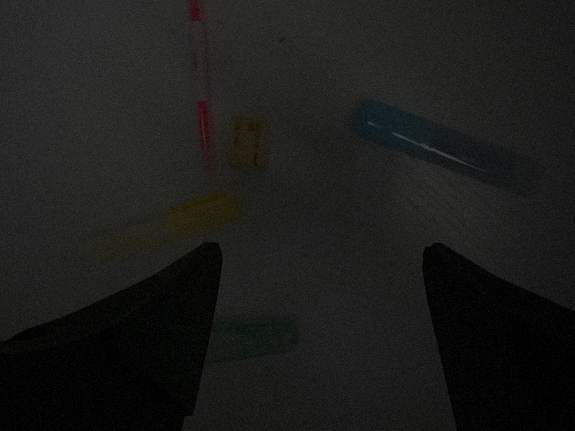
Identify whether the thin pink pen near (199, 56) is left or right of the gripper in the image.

left

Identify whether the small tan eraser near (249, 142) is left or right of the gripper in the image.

left

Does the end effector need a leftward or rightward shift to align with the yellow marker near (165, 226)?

left

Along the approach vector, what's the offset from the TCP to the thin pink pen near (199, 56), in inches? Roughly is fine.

6

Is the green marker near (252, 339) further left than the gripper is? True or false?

True.

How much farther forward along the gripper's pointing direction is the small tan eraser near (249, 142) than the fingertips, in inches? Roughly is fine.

4

